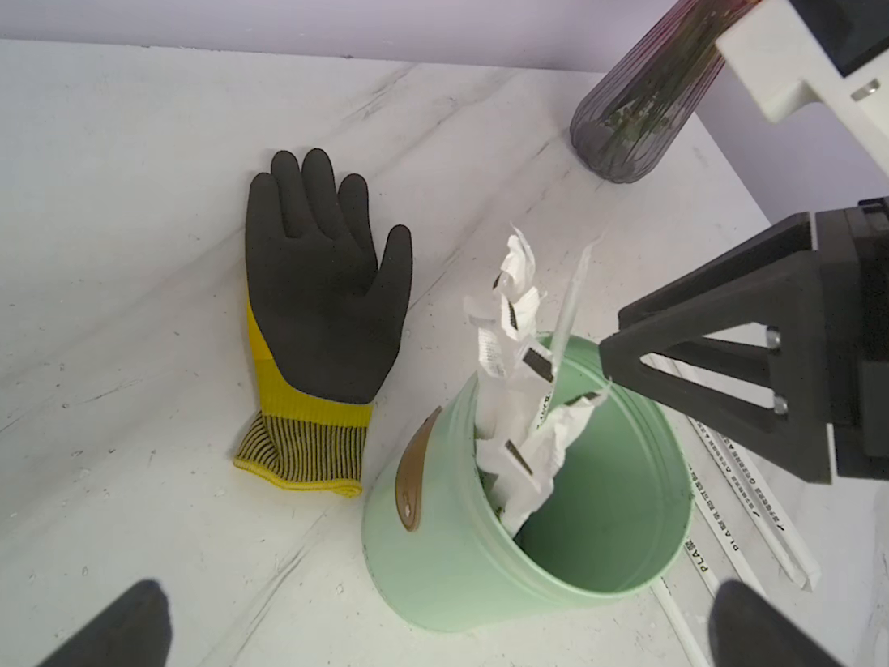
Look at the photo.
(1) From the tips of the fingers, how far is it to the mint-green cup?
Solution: 14.9 centimetres from the fingertips.
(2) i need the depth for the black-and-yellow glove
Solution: Looks like 37.2 centimetres.
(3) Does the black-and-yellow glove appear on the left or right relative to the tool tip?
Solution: left
